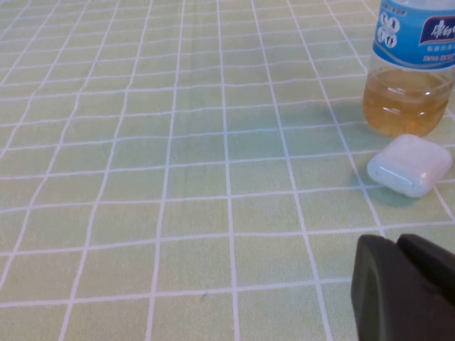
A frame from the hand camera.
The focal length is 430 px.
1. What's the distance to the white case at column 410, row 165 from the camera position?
29.1 centimetres from the camera.
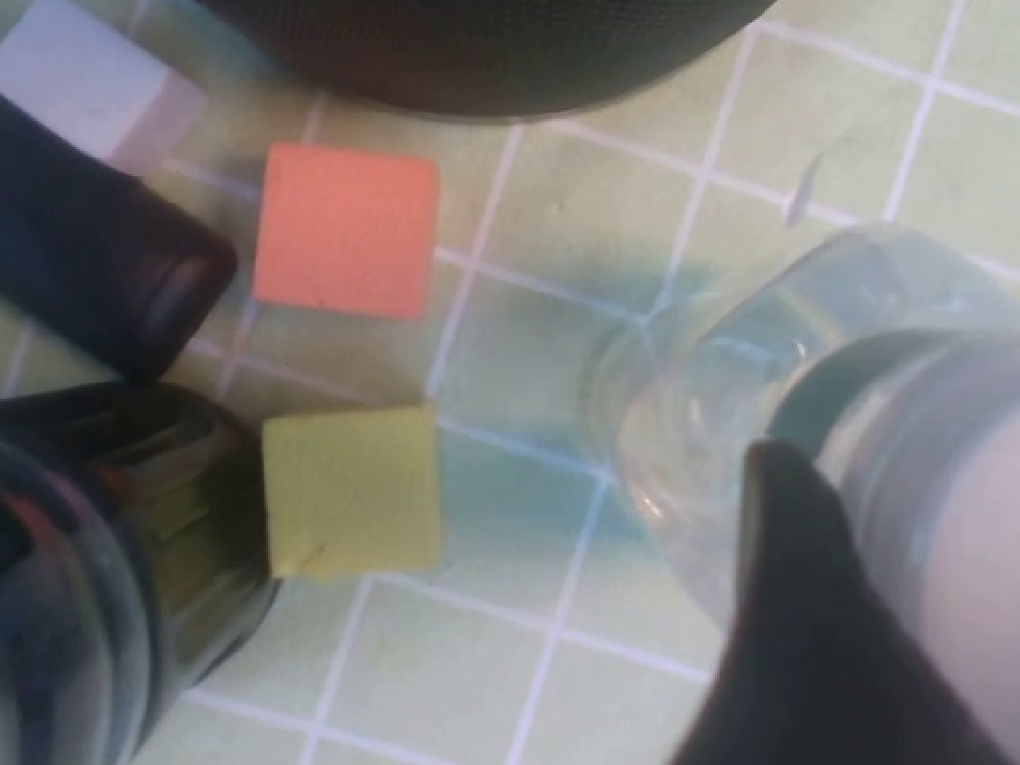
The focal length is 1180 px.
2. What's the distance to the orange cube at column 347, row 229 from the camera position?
26.3 centimetres from the camera.
